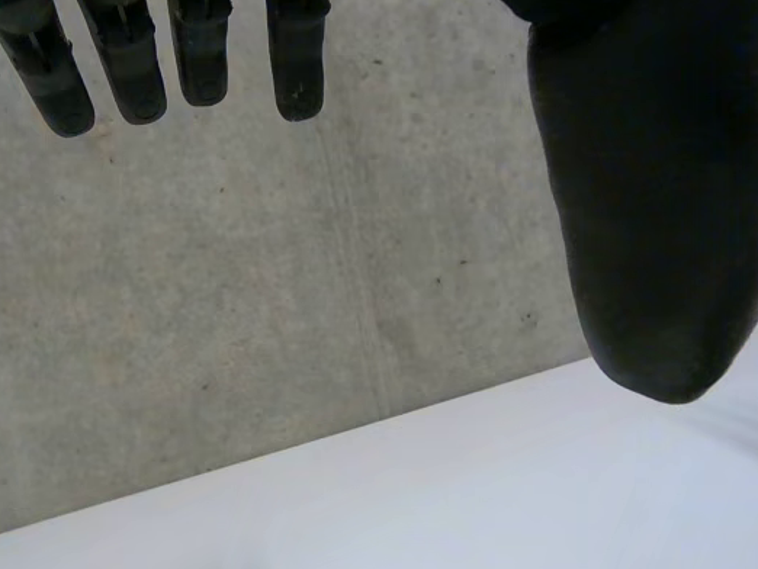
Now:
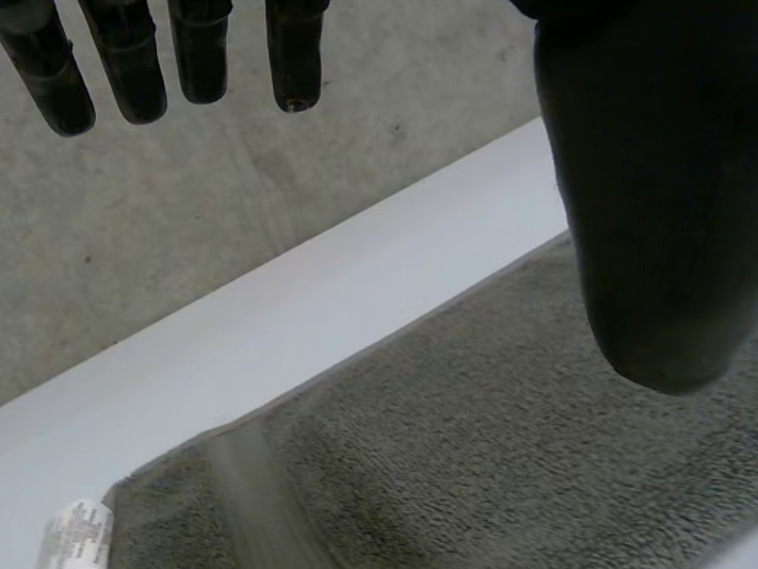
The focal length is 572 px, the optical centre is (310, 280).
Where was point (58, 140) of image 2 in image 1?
[206, 277]
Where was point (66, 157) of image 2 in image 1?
[208, 293]
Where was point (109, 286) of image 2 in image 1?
[217, 416]
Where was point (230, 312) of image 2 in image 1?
[322, 481]
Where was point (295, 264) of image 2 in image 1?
[397, 440]
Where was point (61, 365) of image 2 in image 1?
[156, 479]
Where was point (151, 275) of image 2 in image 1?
[258, 413]
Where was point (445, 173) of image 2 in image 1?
[570, 371]
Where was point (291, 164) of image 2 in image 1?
[413, 333]
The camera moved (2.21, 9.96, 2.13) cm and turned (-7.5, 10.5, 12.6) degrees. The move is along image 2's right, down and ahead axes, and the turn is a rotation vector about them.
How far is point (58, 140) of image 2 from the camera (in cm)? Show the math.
In image 1: (206, 277)
Lens distortion: small
Corrected for the turn = (206, 277) rotated by (7.5, -10.5, -12.6) degrees = (86, 236)
Shift in y = 236 - 140 = 96 px
Pixels from centre = 236 - 280 = -44 px
Depth = (focal length * move down - pixels from centre * move ahead) / shift = (572 * 9.96 - (-44) * 2.13) / 96 = (5697.12 - (-93.72)) / 96 = 5790.84 / 96 = 60.3 cm
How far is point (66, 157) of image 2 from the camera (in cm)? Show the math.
In image 1: (208, 293)
Lens distortion: small
Corrected for the turn = (208, 293) rotated by (7.5, -10.5, -12.6) degrees = (92, 252)
Shift in y = 252 - 157 = 95 px
Pixels from centre = 252 - 280 = -28 px
Depth = (focal length * move down - pixels from centre * move ahead) / shift = (572 * 9.96 - (-28) * 2.13) / 95 = (5697.12 - (-59.64)) / 95 = 5756.76 / 95 = 60.6 cm
